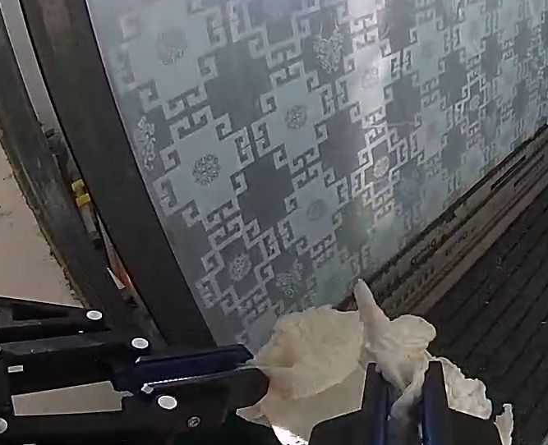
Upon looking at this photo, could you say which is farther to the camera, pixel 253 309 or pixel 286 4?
pixel 253 309

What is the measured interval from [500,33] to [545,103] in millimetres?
284

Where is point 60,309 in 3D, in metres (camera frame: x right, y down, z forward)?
(-0.095, 0.035, 0.204)

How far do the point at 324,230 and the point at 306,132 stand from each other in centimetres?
12.7

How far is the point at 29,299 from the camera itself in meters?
0.331

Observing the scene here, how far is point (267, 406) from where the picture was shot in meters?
0.201

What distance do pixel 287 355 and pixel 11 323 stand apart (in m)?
0.118

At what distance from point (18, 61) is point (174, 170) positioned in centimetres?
16.8

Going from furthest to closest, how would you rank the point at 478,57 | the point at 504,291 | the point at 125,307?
the point at 504,291
the point at 478,57
the point at 125,307

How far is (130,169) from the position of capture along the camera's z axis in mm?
395

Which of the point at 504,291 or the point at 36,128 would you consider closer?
the point at 36,128

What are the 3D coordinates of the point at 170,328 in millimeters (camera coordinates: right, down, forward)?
(-104, 100, 477)

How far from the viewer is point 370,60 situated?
531 millimetres

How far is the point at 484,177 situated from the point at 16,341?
0.797 m

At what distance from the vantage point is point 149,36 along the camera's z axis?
36.8 centimetres

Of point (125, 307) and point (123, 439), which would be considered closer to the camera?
point (123, 439)

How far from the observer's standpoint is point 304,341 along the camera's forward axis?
212 mm

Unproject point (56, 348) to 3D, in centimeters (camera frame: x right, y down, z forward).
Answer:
(-8.6, 4.6, 17.7)

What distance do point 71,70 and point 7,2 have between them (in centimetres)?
7.3

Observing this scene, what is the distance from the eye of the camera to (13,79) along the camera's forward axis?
0.293m

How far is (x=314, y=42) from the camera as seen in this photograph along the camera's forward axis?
18.64 inches

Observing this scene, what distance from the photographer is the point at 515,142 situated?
33.39 inches

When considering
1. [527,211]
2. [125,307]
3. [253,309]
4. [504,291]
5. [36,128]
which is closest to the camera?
[36,128]
